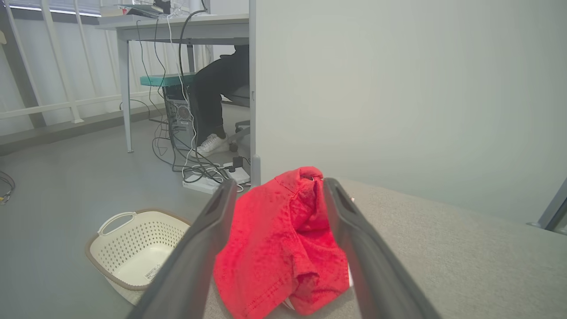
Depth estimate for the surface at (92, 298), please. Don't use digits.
six hundred eight millimetres
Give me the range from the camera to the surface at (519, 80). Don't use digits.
five hundred fifteen millimetres
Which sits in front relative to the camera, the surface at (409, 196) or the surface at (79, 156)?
the surface at (409, 196)
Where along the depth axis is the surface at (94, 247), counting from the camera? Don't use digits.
five hundred ninety-one millimetres
